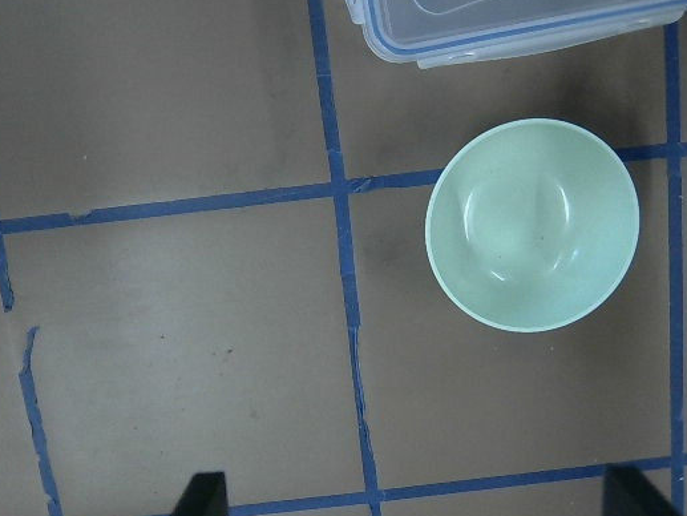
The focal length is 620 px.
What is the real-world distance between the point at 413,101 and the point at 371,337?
0.173m

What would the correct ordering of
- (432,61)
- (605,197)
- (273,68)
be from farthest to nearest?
(273,68) > (605,197) > (432,61)

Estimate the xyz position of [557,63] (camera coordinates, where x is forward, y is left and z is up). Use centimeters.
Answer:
(42.3, -14.8, 13.5)

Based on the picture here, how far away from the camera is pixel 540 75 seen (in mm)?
425

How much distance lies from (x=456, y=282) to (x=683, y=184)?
0.184 metres

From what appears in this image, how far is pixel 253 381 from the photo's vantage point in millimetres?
468

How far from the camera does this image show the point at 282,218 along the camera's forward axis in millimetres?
445

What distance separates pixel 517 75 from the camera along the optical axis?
0.425 meters

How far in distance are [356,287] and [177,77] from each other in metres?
0.193

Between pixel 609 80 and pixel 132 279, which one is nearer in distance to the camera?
pixel 609 80

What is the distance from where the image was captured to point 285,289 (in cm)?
45.5

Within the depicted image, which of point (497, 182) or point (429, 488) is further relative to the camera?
point (429, 488)

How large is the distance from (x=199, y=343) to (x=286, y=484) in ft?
0.428

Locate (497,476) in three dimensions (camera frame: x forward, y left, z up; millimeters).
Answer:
(480, -121, -171)

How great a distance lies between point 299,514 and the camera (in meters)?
0.488

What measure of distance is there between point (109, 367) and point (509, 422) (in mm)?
306

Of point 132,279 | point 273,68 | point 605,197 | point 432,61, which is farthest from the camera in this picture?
point 132,279

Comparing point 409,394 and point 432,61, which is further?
point 409,394

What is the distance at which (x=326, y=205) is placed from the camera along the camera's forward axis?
44.3 cm

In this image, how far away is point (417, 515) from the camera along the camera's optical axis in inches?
19.16

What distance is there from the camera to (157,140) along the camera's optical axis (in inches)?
17.18

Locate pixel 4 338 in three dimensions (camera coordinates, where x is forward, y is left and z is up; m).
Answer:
(0.464, 0.250, -0.059)

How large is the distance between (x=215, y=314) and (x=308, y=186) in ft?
0.383
